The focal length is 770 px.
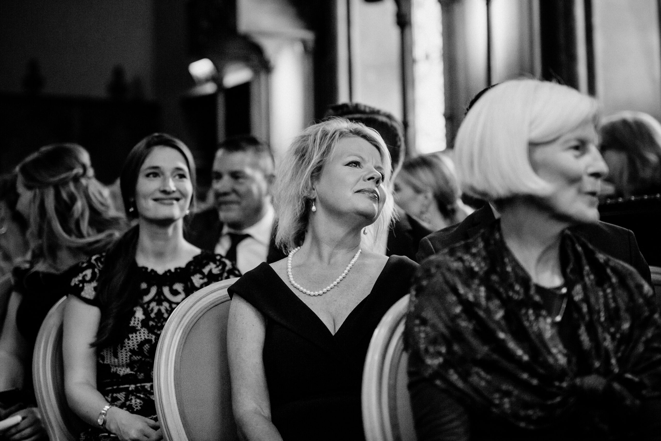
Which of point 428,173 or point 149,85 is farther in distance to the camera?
point 149,85

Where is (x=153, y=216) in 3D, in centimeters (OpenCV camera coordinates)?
(-62, -1, 268)

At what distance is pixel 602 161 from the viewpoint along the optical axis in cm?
149

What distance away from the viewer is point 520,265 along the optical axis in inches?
59.5

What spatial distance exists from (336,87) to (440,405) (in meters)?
5.35

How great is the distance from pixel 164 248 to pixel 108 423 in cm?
67

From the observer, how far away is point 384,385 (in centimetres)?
151

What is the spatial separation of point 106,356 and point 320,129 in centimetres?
101

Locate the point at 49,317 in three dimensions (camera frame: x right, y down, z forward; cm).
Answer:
(-92, 32, 253)

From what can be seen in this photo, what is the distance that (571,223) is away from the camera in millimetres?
1511

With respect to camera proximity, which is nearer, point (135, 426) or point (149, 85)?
point (135, 426)

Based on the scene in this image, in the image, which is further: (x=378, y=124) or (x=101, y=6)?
(x=101, y=6)

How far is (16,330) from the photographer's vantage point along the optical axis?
292 centimetres

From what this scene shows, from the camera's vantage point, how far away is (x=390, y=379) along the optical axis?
1.52 meters

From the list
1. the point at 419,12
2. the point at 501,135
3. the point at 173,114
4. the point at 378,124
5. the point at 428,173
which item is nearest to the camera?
the point at 501,135

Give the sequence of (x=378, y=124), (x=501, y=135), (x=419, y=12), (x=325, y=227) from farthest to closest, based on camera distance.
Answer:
(x=419, y=12) → (x=378, y=124) → (x=325, y=227) → (x=501, y=135)

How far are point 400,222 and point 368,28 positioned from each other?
4258mm

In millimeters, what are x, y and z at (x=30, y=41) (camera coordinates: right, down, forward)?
(-4437, -2653, 11383)

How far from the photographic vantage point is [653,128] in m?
3.47

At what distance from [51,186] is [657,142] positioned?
2.61 metres

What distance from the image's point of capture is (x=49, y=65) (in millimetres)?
11422

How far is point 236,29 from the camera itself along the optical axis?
22.7ft

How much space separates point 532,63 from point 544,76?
0.42 ft
